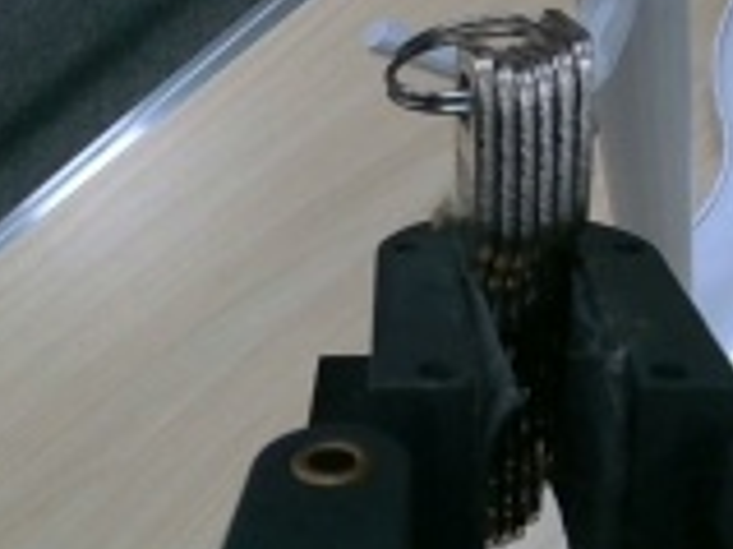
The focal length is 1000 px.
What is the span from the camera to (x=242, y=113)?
0.42m

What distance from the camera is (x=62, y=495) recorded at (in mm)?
366

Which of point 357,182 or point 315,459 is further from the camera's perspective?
point 357,182

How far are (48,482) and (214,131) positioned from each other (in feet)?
0.50

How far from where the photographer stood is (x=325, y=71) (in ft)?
1.38

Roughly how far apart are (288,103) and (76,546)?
0.619ft

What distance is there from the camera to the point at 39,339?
0.40m

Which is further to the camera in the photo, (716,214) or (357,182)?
(357,182)

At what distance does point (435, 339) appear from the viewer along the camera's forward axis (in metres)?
0.09

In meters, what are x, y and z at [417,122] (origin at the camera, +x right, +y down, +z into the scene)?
(0.021, -0.061, 0.395)

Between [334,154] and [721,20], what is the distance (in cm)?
15.6

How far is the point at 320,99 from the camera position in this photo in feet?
1.36

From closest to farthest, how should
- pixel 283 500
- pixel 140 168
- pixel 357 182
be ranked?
pixel 283 500
pixel 357 182
pixel 140 168

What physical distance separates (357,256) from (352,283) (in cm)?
1.1

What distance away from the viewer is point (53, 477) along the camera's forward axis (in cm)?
37.0

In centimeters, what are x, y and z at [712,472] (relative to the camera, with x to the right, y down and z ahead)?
(2.7, 1.5, 7.6)

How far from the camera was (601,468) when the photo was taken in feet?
0.27

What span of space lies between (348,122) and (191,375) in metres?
0.12

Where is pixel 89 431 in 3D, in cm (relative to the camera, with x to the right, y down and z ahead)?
(-10.0, 5.7, 37.5)

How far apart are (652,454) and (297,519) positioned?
0.093 ft

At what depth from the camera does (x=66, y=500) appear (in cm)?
36.5

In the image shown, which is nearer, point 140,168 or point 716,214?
point 716,214

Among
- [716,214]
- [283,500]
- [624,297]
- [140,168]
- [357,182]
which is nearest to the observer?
[283,500]
